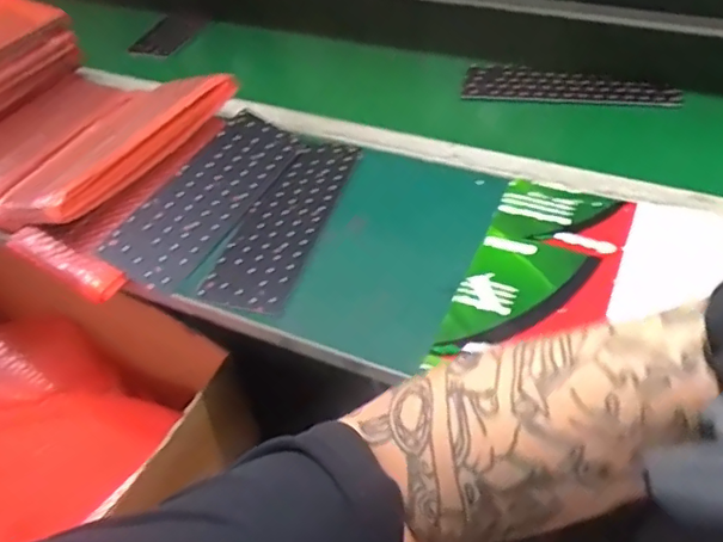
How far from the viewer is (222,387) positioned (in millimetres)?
845

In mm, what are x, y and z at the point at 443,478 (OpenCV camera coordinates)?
(38, 96, 310)

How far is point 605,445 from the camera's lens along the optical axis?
0.884ft

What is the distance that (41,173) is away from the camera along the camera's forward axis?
79.6 centimetres

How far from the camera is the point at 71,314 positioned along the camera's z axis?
41.26 inches

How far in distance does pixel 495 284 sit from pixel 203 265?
1.000 feet

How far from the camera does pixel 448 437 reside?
1.009 feet

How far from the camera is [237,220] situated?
0.75 meters

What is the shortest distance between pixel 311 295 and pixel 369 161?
0.20m

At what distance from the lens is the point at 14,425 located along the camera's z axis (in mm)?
968

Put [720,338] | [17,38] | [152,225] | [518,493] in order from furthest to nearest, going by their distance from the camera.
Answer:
[17,38]
[152,225]
[518,493]
[720,338]

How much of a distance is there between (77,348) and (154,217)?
0.47 metres

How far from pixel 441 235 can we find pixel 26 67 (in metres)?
0.64

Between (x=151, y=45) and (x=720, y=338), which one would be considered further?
(x=151, y=45)

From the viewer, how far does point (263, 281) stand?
0.68 metres

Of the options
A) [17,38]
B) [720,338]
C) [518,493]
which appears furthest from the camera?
[17,38]

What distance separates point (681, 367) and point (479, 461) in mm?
98

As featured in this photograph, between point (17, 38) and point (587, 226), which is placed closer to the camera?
point (587, 226)

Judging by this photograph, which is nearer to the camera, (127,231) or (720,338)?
(720,338)

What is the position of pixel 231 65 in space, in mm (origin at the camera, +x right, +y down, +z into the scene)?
(-231, -366, 1180)

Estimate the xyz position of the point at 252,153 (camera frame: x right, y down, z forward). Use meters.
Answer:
(-0.134, -0.145, 0.817)

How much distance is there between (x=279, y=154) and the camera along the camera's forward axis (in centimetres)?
82.2
